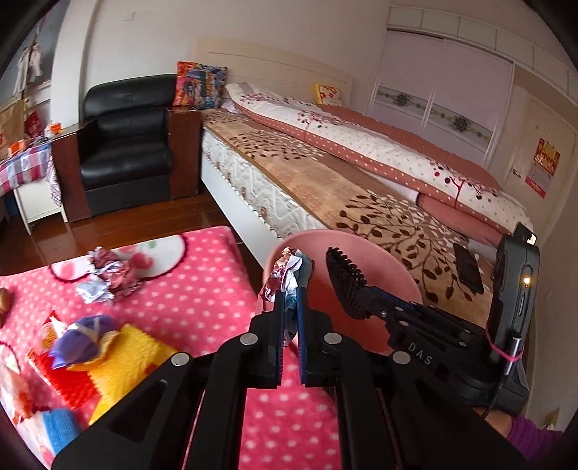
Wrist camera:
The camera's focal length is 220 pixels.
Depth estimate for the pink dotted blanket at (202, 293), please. About 25.5 cm.
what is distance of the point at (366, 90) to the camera Depth: 233.8 cm.
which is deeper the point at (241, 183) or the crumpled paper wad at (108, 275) The point at (241, 183) is deeper.
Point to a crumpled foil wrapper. (287, 268)
